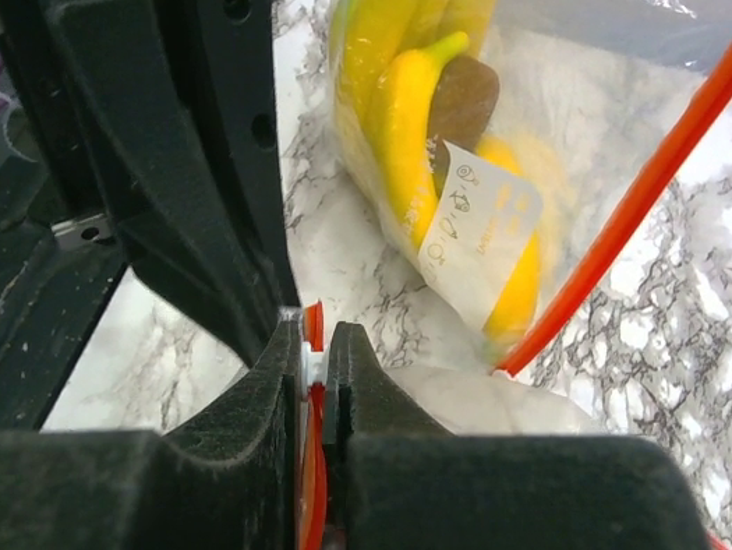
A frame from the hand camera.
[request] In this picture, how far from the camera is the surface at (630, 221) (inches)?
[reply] approx. 9.7 in
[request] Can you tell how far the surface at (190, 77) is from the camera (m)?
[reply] approx. 0.138 m
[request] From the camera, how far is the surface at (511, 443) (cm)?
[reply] approx. 3.5 cm
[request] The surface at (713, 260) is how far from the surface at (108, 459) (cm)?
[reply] approx. 48.7 cm
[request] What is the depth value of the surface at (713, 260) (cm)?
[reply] approx. 42.9 cm
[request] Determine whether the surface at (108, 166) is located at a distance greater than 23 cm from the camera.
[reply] no
